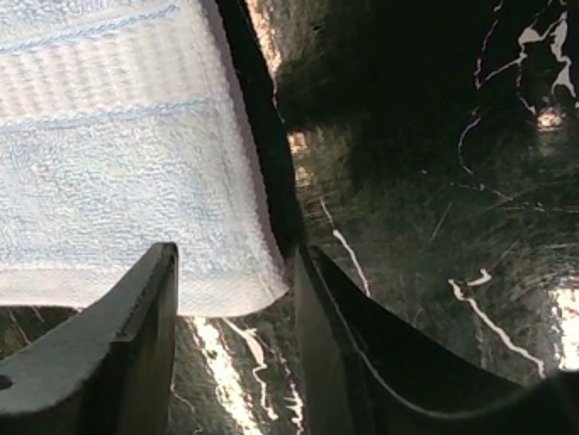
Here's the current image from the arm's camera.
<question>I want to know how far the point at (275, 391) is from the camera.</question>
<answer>Around 219 millimetres.</answer>
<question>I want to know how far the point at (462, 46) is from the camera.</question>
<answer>Around 137 millimetres.</answer>
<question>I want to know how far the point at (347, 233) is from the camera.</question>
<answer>Around 174 millimetres.</answer>
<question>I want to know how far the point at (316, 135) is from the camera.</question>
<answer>Around 159 millimetres.</answer>
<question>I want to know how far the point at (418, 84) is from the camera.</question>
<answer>Around 144 millimetres.</answer>
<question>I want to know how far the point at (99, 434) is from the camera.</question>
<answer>Around 71 millimetres.</answer>
